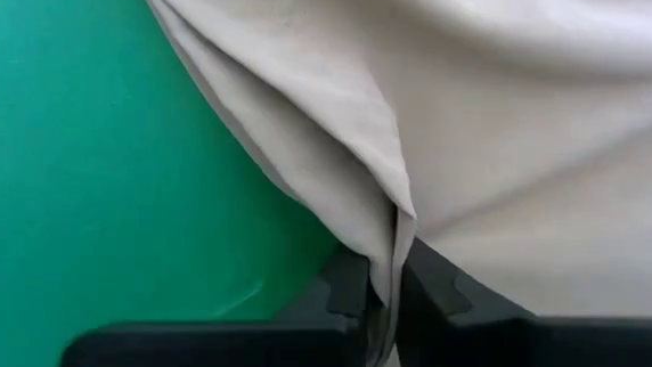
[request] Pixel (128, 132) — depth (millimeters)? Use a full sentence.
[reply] Pixel (128, 132) appears at a camera distance of 90mm.
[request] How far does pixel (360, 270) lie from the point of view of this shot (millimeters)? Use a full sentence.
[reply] The distance from the camera to pixel (360, 270) is 76mm.
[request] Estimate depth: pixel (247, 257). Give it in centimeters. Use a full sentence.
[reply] From the viewpoint of this photo, pixel (247, 257) is 9.7cm away.
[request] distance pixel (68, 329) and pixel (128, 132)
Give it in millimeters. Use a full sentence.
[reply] Taking depth into account, pixel (68, 329) and pixel (128, 132) are 49mm apart.
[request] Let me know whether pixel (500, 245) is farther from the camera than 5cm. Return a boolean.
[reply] true
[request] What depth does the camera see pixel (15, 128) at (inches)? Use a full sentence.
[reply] The range from the camera to pixel (15, 128) is 3.3in.
